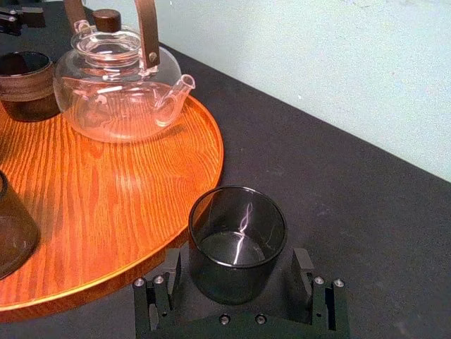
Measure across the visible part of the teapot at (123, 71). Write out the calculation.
Physical size ~ 13.2 cm
Edges: (55, 71), (180, 71)
Size in pixels = 180 - 55 = 125 px
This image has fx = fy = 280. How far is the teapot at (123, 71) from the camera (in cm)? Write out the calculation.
Depth = focal length * physical size / size in pixels = 280 * 13.2 / 125 = 29.6 cm
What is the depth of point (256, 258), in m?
0.231
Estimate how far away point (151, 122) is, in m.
0.295
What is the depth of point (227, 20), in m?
0.429
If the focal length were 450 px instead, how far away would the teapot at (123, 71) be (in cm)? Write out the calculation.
Depth = focal length * physical size / size in pixels = 450 * 13.2 / 125 = 47.5 cm
